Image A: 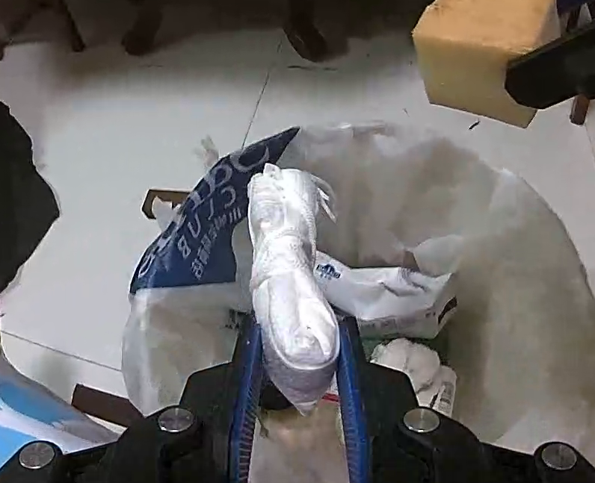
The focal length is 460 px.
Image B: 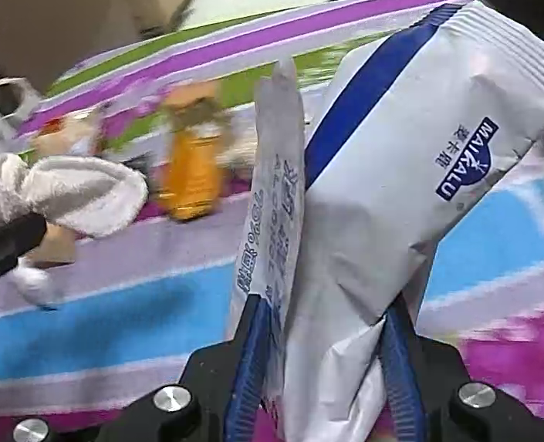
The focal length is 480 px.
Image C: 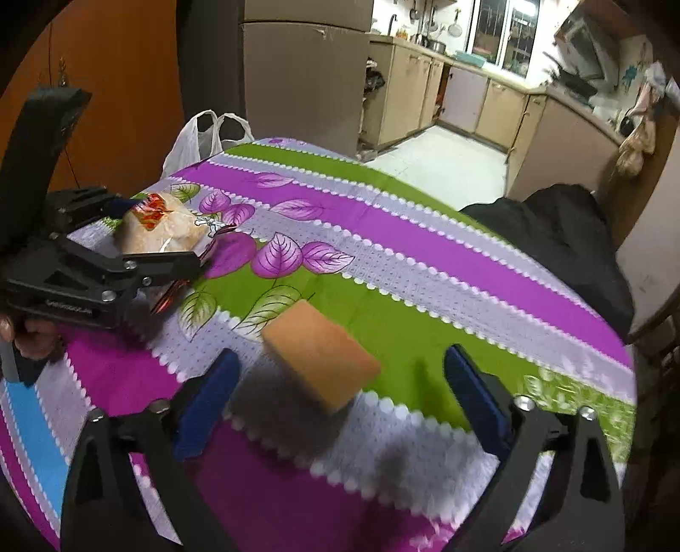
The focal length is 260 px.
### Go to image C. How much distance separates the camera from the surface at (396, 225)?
218 mm.

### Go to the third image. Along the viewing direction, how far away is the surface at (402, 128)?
1596 mm.

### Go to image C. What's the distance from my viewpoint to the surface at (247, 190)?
239 mm.

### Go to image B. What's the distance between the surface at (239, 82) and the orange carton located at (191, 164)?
131 mm.

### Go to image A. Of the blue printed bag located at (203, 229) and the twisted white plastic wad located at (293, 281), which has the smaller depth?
The twisted white plastic wad.

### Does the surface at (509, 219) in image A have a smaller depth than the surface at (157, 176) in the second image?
Yep.

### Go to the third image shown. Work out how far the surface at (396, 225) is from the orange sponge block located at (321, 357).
147 mm.

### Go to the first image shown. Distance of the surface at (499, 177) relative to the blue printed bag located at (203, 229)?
173 mm.

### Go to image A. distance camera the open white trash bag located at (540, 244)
229 mm.

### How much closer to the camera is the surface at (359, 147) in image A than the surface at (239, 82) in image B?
156 mm.

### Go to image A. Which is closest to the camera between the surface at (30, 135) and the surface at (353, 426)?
The surface at (353, 426).

